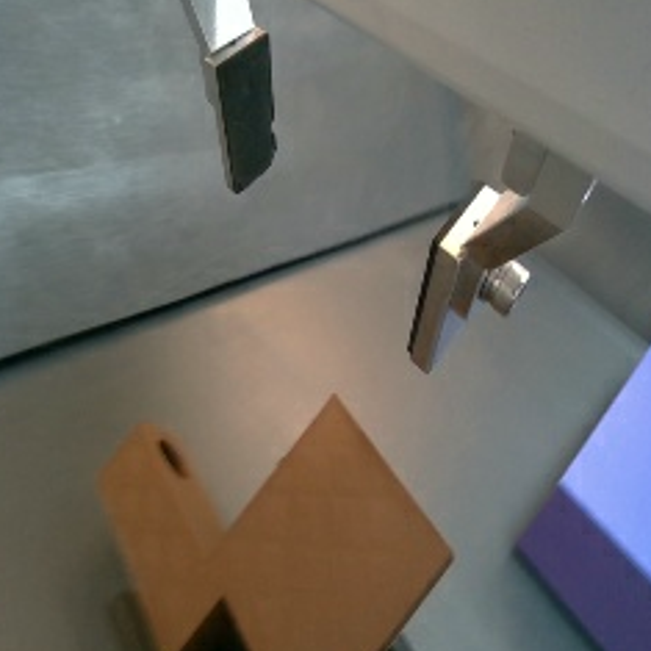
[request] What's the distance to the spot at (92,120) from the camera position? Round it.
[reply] 11 inches
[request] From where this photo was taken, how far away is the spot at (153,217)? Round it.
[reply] 12 inches
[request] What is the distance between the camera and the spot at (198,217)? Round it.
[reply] 13 inches
